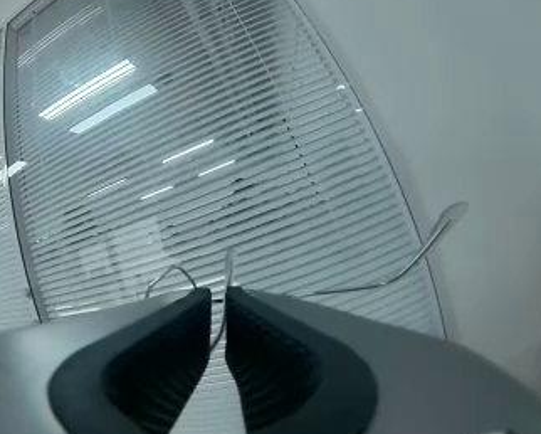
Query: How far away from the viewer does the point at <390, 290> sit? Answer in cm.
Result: It's about 46.9 centimeters away.
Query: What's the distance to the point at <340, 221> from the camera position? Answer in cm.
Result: Maybe 45.9 centimeters.
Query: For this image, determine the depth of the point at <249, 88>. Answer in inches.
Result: It's 17.6 inches away.
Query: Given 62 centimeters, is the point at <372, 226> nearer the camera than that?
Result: yes
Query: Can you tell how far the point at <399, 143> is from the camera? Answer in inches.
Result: Maybe 17.7 inches.
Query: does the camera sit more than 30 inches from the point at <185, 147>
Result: no
